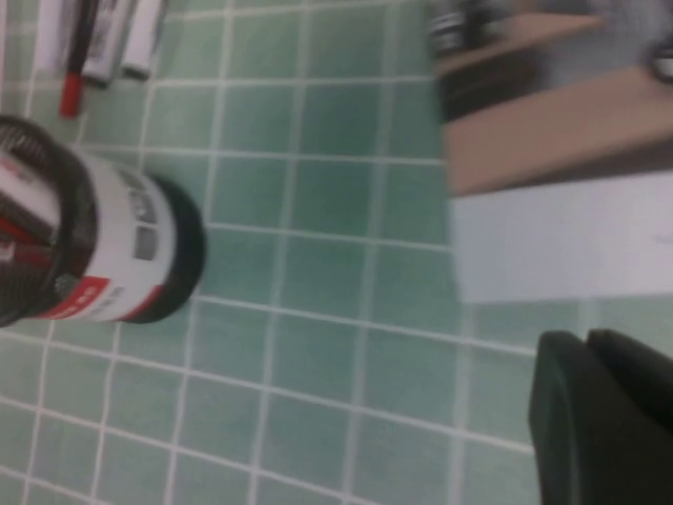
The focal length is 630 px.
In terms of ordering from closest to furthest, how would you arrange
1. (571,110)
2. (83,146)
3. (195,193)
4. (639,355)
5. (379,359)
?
(639,355)
(571,110)
(379,359)
(195,193)
(83,146)

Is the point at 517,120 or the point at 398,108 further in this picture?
the point at 398,108

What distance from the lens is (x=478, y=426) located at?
10.87 inches

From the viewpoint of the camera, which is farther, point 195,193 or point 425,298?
point 195,193

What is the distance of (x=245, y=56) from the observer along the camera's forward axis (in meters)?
0.35

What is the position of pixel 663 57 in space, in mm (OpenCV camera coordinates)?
(136, -82, 260)

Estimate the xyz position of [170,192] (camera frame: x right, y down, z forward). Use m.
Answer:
(-0.084, -0.036, 0.340)

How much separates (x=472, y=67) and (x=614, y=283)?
112 mm

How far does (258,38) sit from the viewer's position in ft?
1.14

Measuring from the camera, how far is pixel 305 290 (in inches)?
12.45

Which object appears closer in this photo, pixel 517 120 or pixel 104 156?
pixel 517 120

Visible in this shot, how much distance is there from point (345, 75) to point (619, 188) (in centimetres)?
14.2

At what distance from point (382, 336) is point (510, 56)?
138mm

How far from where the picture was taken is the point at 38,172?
0.895 ft

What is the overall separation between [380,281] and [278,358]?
0.214 ft

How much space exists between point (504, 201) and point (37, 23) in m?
0.33

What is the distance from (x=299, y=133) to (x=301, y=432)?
0.496ft

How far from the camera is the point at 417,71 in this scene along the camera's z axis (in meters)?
0.31

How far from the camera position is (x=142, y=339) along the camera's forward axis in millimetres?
352

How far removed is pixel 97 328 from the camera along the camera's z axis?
14.36 inches

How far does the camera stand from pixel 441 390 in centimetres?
28.4

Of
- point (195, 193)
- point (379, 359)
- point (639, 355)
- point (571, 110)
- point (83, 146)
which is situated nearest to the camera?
point (639, 355)

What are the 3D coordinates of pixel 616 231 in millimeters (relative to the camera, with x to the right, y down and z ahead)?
(116, -11, 258)
